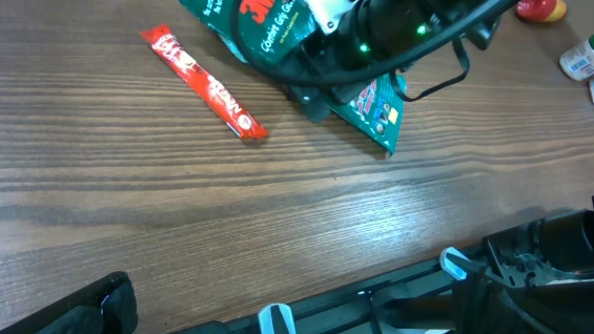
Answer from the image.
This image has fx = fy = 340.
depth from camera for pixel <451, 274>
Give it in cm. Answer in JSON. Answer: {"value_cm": 34.6}
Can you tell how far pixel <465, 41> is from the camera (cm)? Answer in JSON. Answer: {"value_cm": 57.9}
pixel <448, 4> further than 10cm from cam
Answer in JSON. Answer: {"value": true}
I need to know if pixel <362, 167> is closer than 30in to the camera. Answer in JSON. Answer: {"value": true}
